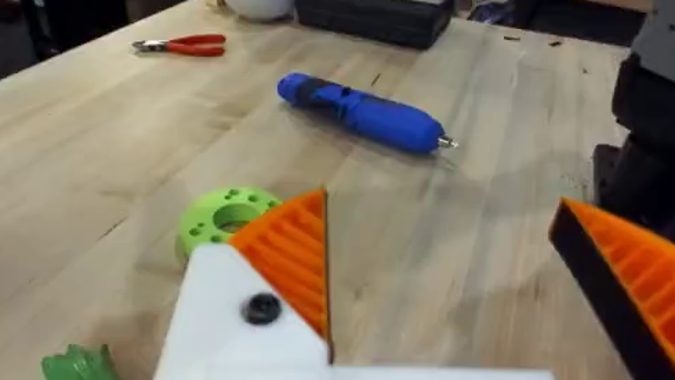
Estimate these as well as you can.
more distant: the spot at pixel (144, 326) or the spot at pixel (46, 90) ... The spot at pixel (46, 90).
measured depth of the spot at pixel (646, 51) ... 0.385m.
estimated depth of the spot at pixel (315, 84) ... 0.582m.
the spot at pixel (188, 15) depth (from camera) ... 0.859m.
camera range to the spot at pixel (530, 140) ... 0.585m.
